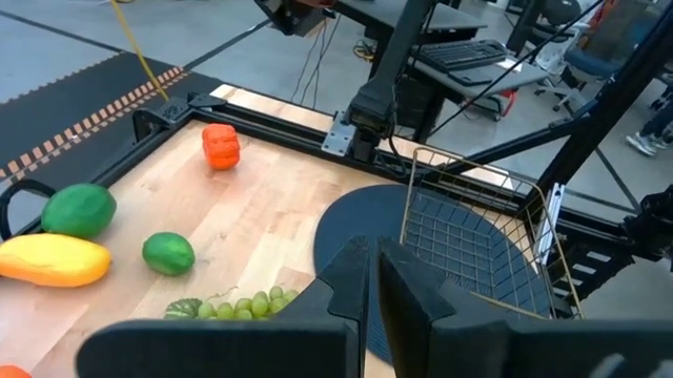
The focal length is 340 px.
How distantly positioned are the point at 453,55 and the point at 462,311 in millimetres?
1248

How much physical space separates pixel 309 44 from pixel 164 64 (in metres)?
1.496

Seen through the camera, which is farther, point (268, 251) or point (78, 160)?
point (78, 160)

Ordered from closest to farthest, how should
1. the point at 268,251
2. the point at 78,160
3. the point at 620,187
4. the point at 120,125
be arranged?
the point at 268,251, the point at 78,160, the point at 120,125, the point at 620,187

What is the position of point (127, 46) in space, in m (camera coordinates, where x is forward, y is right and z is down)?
(2.696, -1.692, -1.165)

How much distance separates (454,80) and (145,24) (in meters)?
3.177

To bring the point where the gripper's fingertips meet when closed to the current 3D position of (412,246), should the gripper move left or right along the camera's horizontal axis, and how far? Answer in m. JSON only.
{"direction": "right", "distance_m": 0.112}

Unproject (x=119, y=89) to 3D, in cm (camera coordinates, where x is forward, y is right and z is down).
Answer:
(220.2, -143.6, -67.0)

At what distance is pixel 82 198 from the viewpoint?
42.7cm

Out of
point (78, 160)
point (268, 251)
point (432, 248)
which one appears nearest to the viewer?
point (268, 251)

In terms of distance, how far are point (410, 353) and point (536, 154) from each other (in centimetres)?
314.3

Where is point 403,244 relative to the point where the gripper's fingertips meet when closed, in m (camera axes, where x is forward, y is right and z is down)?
(0.456, 0.096, 0.067)

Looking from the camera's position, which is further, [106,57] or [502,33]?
[502,33]

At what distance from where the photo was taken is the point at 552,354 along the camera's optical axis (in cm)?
3.5

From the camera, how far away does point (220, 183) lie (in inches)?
23.13

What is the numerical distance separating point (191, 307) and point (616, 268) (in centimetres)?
81.1

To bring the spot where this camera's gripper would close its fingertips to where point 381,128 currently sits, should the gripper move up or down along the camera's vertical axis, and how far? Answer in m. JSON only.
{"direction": "up", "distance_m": 0.140}

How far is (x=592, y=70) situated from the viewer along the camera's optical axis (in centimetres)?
336.7

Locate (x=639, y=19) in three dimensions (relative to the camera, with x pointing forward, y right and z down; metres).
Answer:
(3.252, 2.891, -1.665)

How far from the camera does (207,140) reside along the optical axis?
1.880 ft

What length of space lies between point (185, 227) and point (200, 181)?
10.7cm

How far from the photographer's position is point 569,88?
367.7 centimetres

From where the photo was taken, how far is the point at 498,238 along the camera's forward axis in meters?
0.628

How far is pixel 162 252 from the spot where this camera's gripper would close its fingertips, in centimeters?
38.7

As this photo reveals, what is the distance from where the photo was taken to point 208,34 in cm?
321.2

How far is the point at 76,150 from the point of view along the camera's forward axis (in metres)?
1.713

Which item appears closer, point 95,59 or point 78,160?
point 78,160
